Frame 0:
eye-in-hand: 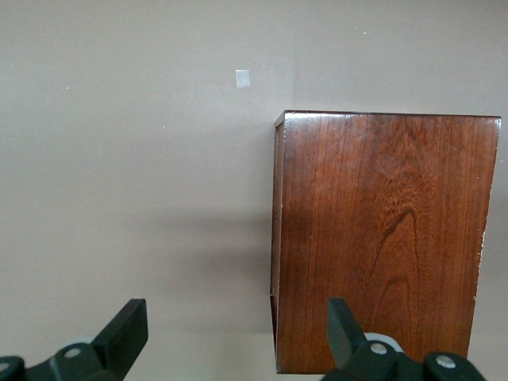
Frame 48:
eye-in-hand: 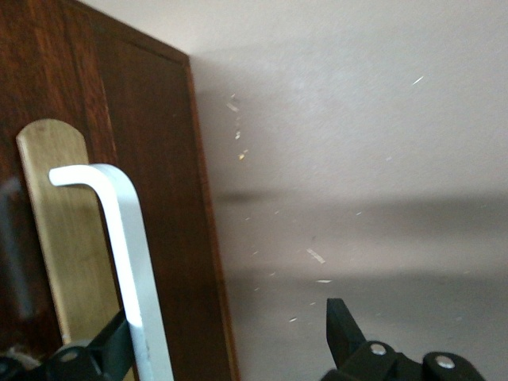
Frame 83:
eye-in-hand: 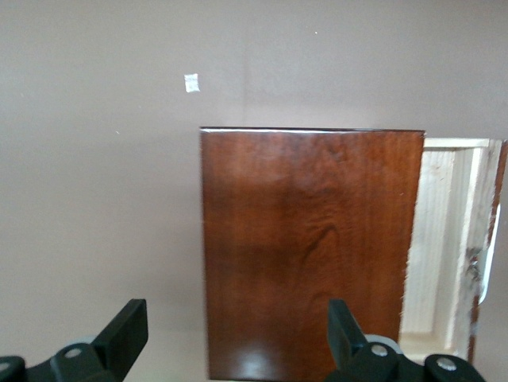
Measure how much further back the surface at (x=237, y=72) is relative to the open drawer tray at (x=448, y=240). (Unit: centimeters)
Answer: 8.8 cm.
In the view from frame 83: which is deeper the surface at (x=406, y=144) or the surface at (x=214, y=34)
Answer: The surface at (x=214, y=34).
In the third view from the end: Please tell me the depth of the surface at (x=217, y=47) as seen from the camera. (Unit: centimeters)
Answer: 53.9 cm.
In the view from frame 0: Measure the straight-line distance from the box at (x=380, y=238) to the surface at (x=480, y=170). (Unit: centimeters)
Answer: 14.3 cm.
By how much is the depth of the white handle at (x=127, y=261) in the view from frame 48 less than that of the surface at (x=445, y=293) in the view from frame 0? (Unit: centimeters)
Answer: 26.9 cm.
